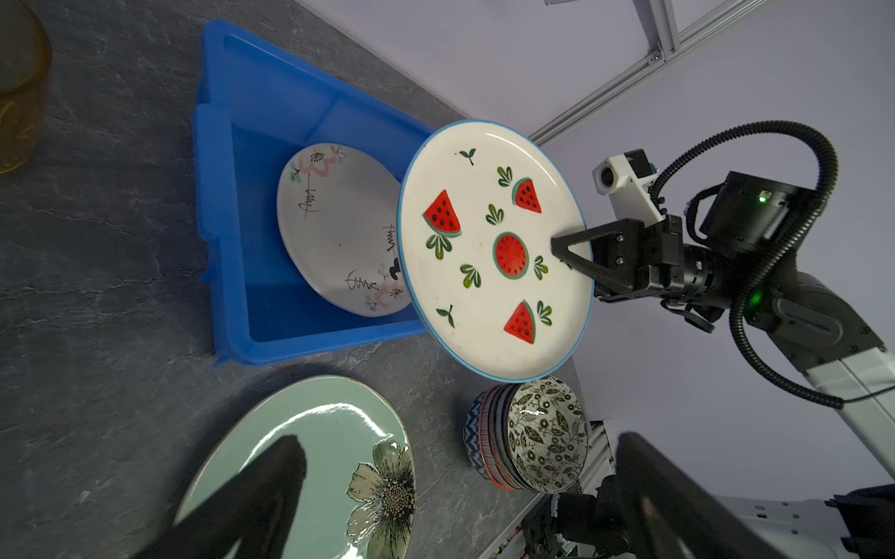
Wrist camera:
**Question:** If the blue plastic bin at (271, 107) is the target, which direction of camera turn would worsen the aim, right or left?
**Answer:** Right

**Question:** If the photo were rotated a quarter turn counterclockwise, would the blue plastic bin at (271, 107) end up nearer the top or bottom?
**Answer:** Bottom

